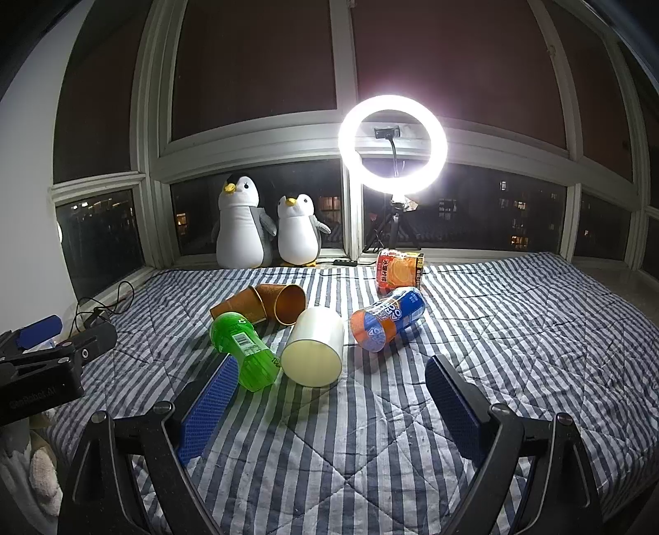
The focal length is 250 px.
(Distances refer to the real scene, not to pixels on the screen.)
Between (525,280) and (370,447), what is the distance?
1.957 feet

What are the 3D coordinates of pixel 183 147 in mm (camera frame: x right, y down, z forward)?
(-506, -472, 668)

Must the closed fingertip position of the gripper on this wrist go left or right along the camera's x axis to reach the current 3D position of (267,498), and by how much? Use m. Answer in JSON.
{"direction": "left", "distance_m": 0.059}

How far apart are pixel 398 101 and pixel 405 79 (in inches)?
10.42

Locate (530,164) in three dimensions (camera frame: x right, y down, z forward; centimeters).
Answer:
(67.7, -41.1, 58.9)

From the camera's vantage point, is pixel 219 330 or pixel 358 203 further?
pixel 358 203

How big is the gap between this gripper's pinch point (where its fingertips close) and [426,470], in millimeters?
177

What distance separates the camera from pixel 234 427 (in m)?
0.24

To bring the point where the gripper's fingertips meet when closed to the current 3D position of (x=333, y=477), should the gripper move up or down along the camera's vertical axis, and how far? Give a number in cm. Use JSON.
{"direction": "down", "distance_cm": 14.4}

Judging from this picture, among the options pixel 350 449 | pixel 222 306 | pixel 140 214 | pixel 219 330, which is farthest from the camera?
pixel 140 214

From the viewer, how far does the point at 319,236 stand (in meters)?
0.75

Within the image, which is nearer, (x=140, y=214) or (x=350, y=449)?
(x=350, y=449)

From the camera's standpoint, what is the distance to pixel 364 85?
0.59 meters

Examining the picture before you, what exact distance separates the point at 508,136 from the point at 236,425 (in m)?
1.02

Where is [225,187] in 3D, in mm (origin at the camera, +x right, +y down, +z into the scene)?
(-297, -273, 632)

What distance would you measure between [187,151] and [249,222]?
367mm

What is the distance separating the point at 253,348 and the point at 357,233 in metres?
0.56

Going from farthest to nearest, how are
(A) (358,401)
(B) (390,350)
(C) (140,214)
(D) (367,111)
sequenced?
(C) (140,214), (D) (367,111), (B) (390,350), (A) (358,401)

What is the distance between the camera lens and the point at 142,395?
0.867 feet

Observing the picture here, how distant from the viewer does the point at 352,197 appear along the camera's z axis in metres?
0.72

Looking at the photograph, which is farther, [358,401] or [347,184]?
[347,184]

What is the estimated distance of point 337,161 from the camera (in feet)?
2.35

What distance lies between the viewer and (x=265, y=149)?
26.06 inches

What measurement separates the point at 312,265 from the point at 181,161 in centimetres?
58.5

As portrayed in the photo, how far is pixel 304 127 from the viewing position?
2.052 ft

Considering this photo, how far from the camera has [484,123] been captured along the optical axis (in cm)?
58.9

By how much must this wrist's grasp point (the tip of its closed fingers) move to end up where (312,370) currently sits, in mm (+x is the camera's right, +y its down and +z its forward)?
(-23, 66, 166)
